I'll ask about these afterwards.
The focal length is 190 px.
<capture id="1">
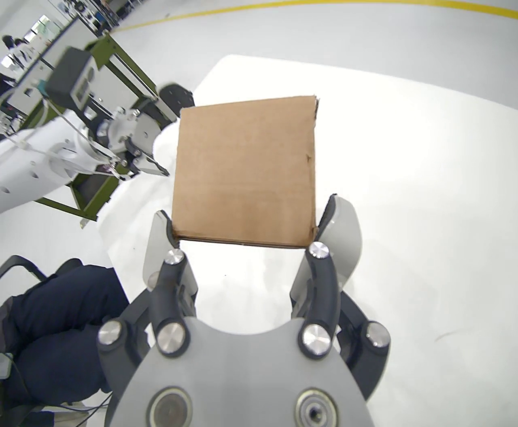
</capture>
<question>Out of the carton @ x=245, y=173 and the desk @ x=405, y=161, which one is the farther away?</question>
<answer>The desk.</answer>
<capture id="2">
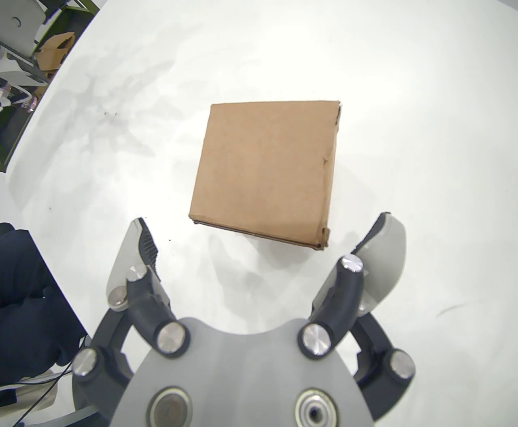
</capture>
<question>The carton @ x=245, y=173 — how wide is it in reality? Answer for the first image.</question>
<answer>Approx. 3.1in.</answer>
